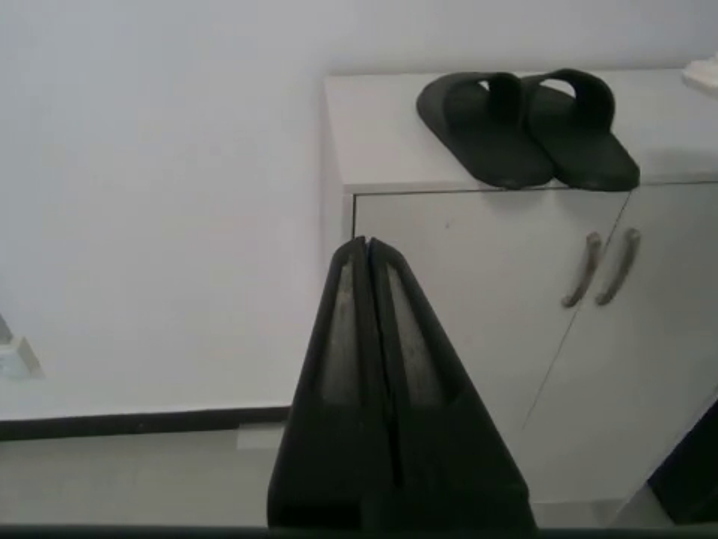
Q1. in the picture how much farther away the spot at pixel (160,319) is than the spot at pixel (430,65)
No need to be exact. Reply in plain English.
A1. Roughly 16 centimetres.

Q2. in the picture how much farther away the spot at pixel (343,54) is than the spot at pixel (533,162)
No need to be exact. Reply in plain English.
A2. Roughly 16 centimetres.

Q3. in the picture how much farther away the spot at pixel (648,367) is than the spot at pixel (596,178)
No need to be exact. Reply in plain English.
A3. Roughly 18 centimetres.

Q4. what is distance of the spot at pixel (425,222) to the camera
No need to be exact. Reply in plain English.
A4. Close to 35 centimetres.

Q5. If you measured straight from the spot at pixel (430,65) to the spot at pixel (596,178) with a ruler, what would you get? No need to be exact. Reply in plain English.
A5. Just about 27 centimetres.

